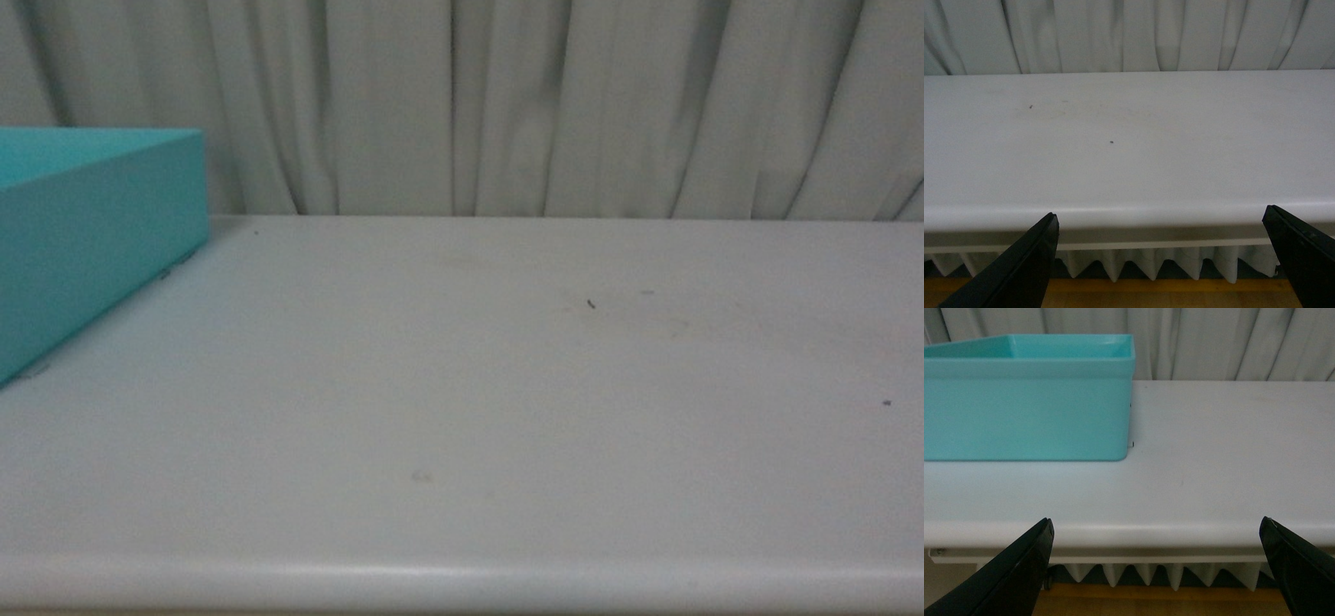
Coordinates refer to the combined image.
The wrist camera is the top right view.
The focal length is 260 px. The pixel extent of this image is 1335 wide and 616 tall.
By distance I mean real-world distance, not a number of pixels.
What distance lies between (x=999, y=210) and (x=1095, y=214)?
98 millimetres

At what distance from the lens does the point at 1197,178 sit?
0.300 metres

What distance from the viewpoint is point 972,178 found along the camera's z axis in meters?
0.308

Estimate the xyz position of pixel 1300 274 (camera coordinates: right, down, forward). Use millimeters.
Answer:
(55, 38, 81)

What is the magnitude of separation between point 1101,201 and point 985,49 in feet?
1.662

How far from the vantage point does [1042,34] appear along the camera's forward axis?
0.556 meters

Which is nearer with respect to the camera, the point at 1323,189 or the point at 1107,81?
the point at 1323,189

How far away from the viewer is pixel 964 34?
0.547 meters

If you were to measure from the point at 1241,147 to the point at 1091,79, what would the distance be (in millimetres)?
363

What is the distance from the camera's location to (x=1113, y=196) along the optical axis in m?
0.277

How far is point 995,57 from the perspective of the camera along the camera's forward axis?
0.580m

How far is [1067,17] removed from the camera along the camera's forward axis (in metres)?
0.520

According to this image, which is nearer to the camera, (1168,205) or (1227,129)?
(1168,205)

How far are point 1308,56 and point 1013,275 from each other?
28.31 inches

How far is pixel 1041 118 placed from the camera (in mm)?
442

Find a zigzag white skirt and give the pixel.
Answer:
(1150, 262)

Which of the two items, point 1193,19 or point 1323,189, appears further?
point 1193,19

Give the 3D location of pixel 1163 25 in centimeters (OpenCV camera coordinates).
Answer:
(7.1, -28.2, 54.1)
